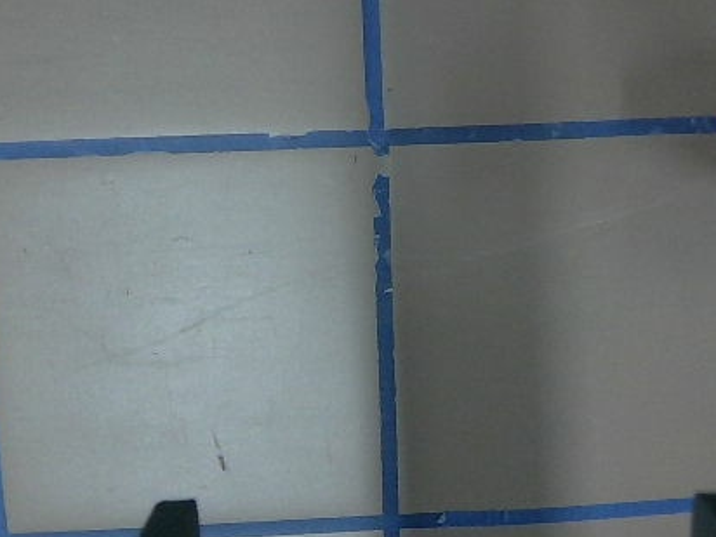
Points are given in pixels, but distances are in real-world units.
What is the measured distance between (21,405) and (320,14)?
0.960 ft

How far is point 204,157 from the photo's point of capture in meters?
0.467

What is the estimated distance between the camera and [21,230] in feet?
1.554

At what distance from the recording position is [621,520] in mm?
513

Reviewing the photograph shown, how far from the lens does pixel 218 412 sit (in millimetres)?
497

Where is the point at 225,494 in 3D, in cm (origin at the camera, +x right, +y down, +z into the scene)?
(-8.2, 13.9, 50.7)

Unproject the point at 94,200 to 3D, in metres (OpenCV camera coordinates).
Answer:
(-0.153, -0.040, 0.471)

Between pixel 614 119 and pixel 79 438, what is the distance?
373mm

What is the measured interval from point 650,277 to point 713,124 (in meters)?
0.098

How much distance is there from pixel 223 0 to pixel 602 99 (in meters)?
0.225

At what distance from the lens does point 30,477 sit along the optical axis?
0.503 m

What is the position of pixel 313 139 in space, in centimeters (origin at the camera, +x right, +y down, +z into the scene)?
(-2.6, -7.5, 46.5)

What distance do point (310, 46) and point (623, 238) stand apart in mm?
217

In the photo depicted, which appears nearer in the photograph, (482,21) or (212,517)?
(482,21)

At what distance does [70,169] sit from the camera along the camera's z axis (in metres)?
0.467

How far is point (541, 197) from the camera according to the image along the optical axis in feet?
1.552

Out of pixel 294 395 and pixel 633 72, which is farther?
pixel 294 395

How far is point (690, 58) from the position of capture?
1.505 feet

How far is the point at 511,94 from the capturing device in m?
0.461

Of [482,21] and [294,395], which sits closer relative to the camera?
[482,21]

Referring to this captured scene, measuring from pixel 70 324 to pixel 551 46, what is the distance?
326 millimetres
